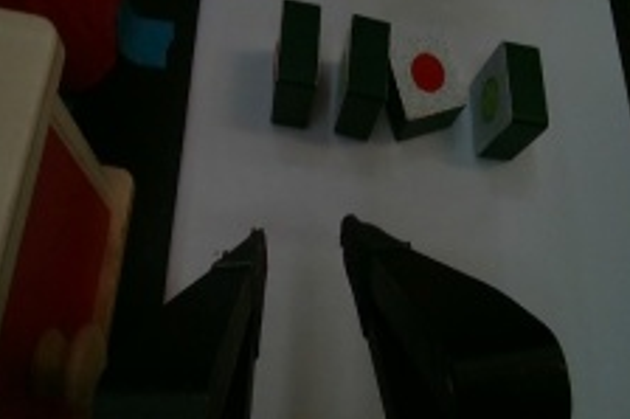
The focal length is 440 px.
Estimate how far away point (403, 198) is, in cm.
22.4
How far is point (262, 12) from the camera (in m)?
0.245
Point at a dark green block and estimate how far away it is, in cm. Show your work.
Location: (367, 66)
Edges: (345, 75), (387, 81)
Size in pixels = sqrt((387 - 345)^2 + (81 - 75)^2) = 42 px
Physical size ≈ 2.0 cm
Distance = focal length * physical size / size in pixels = 440 * 2.0 / 42 = 21.0 cm
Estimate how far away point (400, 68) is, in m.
0.220
